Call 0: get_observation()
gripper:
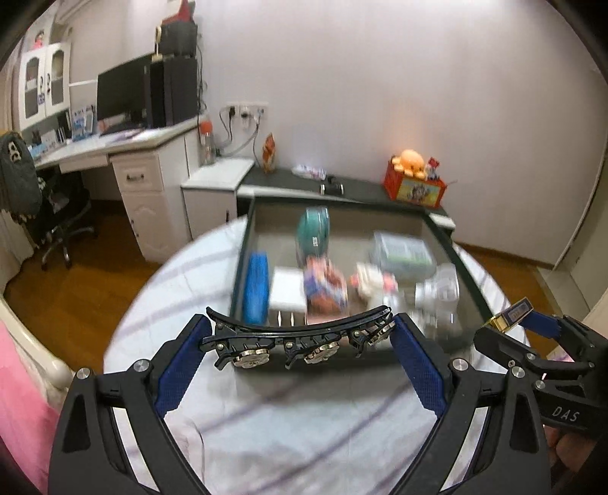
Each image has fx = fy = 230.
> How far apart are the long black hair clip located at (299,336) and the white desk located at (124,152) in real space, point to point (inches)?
The actual distance between the long black hair clip located at (299,336) and the white desk located at (124,152) is close to 44.9 inches.
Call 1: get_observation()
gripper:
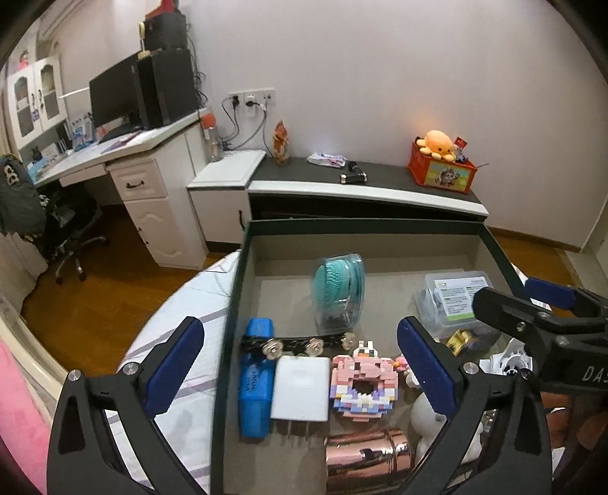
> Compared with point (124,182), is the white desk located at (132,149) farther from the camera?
No
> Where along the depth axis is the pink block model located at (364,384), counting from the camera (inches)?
From the viewpoint of this photo, the pink block model located at (364,384) is 5.9 inches away.
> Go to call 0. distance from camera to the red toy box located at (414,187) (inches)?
The red toy box located at (414,187) sits 44.6 inches from the camera.
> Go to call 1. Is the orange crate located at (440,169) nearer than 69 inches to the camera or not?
Yes
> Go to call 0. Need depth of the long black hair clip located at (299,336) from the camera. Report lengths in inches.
From the lens, the long black hair clip located at (299,336) is about 4.3 inches away.
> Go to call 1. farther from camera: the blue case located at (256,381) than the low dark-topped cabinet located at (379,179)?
No
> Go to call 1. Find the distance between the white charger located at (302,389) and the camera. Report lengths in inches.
The white charger located at (302,389) has a depth from the camera of 5.6 inches.
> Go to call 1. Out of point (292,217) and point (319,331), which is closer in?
When point (292,217) and point (319,331) are compared by distance to the camera, the closer is point (319,331).
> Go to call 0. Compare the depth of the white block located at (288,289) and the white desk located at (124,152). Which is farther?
From the camera's viewpoint, the farther of the white block located at (288,289) and the white desk located at (124,152) is the white desk.
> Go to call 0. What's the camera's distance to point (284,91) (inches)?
From the lens, point (284,91) is about 42.1 inches away.
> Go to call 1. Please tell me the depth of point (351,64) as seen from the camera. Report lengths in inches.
Point (351,64) sits 33.0 inches from the camera.
